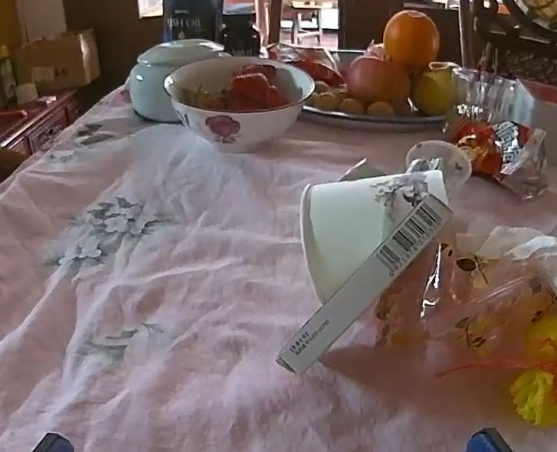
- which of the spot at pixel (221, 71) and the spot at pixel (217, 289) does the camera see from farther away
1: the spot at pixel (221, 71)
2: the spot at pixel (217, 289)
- 1: the spot at pixel (221, 71)
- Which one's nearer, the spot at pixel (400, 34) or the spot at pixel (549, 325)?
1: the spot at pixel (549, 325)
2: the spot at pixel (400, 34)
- 1: the spot at pixel (549, 325)
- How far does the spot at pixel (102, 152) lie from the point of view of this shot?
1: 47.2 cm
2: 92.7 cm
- 1: 47.2 cm
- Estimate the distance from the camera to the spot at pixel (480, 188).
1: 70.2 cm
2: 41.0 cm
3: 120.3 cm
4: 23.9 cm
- 2: 41.0 cm
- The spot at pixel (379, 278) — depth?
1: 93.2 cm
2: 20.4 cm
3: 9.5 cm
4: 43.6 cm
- 2: 20.4 cm
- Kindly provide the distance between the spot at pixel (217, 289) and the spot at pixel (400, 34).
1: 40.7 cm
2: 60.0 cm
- 1: 40.7 cm
